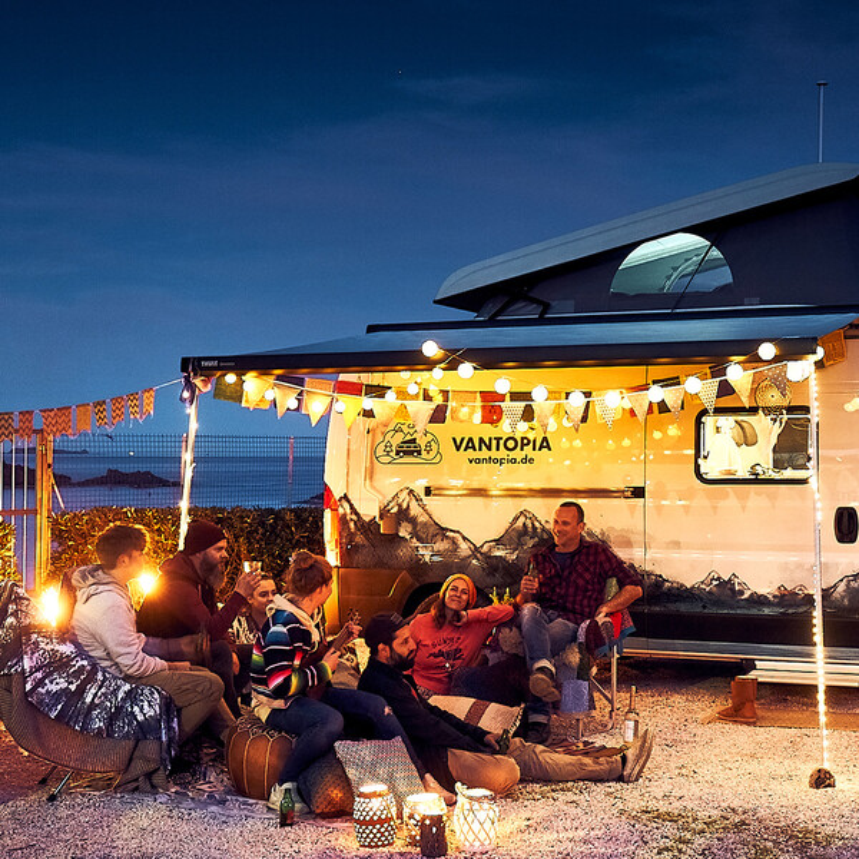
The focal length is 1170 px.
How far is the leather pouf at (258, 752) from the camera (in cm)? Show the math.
Edges: (269, 727), (234, 790)
Real span ≈ 30.9 cm
Span in the image = sqrt((269 - 234)^2 + (790 - 727)^2) = 72 px
Depth = focal length * real span / span in the image = 1170 * 30.9 / 72 = 502.1 cm
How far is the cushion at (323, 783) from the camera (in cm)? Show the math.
Edges: (320, 758), (350, 816)
Real span ≈ 26.8 cm
Span in the image = sqrt((350 - 320)^2 + (816 - 758)^2) = 65 px
Depth = focal length * real span / span in the image = 1170 * 26.8 / 65 = 482.4 cm
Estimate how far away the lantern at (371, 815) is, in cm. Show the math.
Edges: (373, 783), (375, 848)
Real span ≈ 24.6 cm
Span in the image = sqrt((375 - 373)^2 + (848 - 783)^2) = 65 px
Depth = focal length * real span / span in the image = 1170 * 24.6 / 65 = 442.8 cm
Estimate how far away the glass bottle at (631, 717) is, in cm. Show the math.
Edges: (631, 685), (631, 743)
Real span ≈ 28.3 cm
Span in the image = 743 - 685 = 58 px
Depth = focal length * real span / span in the image = 1170 * 28.3 / 58 = 570.9 cm
